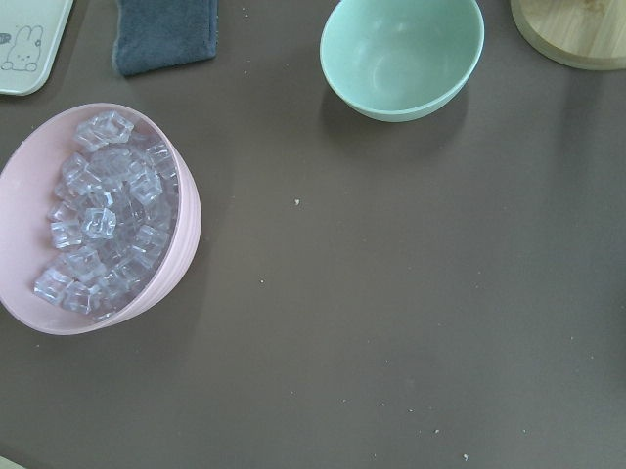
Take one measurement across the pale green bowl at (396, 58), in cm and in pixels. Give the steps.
Physical size ≈ 12.8 cm
Edges: (321, 61), (477, 61)
Size in the image = 477 - 321 = 156 px
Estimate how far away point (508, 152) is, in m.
0.389
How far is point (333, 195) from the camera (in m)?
0.423
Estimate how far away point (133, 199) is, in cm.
40.3
